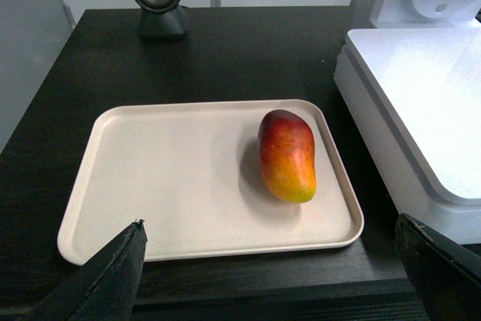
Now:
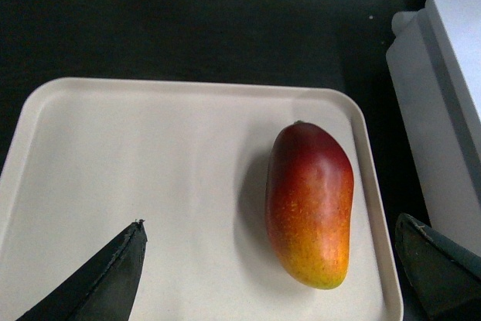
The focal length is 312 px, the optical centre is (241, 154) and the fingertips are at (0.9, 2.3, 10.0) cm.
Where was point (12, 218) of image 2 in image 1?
[88, 187]
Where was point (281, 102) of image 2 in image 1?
[265, 110]
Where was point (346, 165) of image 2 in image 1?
[307, 126]
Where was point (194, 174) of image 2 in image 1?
[208, 155]
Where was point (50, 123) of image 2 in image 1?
[110, 133]
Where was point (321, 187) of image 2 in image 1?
[289, 135]
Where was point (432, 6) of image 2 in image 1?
[348, 40]
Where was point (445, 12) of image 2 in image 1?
[357, 41]
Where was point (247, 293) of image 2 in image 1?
[251, 220]
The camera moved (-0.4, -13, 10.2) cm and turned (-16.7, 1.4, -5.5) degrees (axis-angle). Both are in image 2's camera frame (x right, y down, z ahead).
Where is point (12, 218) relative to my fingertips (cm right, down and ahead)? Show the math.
Same point in image 1: (88, 187)
Lens distortion: small
With the camera's turn undone = (88, 187) rotated by (16.7, -1.4, 5.5) degrees = (77, 79)
Shift in y = 79 − 218 = -139 px
Pixels from centre = 79 − 154 = -75 px
Depth = (focal length × move down − pixels from centre × move ahead) ÷ shift = (312 × (-13) − (-75) × 10.2) ÷ (-139) = (-4056 − (-765)) ÷ (-139) = -3291 ÷ (-139) = 23.7 cm
Right of the camera = (x − centre x) × depth ÷ focal length = (12 − 241) × 23.7 ÷ 312 = -17.4 cm
Down from the camera = (y − centre y) × depth ÷ focal length = (218 − 154) × 23.7 ÷ 312 = 4.9 cm
From the fingertips = (right, down, depth) − fingertips = (-17.4, 4.9, 23.7) − (0.9, 2.3, 10.0) = (-18.3, 2.6, 13.7) cm
If I closed now, would that point be between the fingertips? no
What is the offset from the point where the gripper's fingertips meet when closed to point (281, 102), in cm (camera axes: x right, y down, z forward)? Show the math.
Same point in image 1: (265, 110)
Lens distortion: small
With the camera's turn undone = (265, 110) rotated by (16.7, -1.4, 5.5) degrees = (268, 13)
Shift in y = 13 − 102 = -89 px
Pixels from centre = 13 − 154 = -141 px
Depth = (focal length × move down − pixels from centre × move ahead) ÷ shift = (312 × (-13) − (-141) × 10.2) ÷ (-89) = (-4056 − (-1438.2)) ÷ (-89) = -2617.8 ÷ (-89) = 29.4 cm
Right of the camera = (x − centre x) × depth ÷ focal length = (281 − 241) × 29.4 ÷ 312 = 3.8 cm
Down from the camera = (y − centre y) × depth ÷ focal length = (102 − 154) × 29.4 ÷ 312 = -4.9 cm
From the fingertips = (right, down, depth) − fingertips = (3.8, -4.9, 29.4) − (0.9, 2.3, 10.0) = (2.9, -7.2, 19.4) cm
If I closed now, would that point be between the fingertips? no
